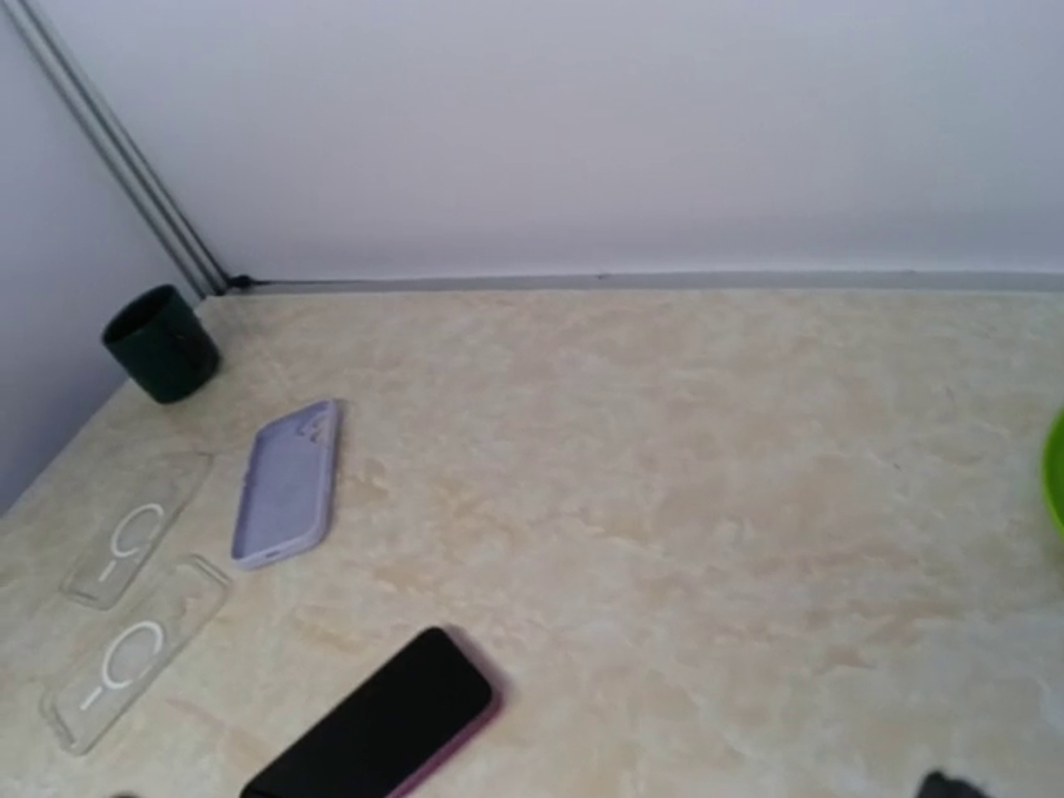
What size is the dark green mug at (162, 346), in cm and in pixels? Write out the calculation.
True size: about 8.4 cm
Opposite edges: (128, 373), (198, 319)
Size in the image = sqrt((198 - 128)^2 + (373 - 319)^2) = 88 px
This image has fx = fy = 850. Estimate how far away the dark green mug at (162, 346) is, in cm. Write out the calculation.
Depth = focal length * true size / size in the image = 850 * 8.4 / 88 = 81.1 cm
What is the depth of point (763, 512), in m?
0.434
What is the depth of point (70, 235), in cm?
86.3
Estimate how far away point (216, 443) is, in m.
0.707
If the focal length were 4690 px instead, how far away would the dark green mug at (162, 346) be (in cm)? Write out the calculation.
Depth = focal length * true size / size in the image = 4690 * 8.4 / 88 = 447.7 cm
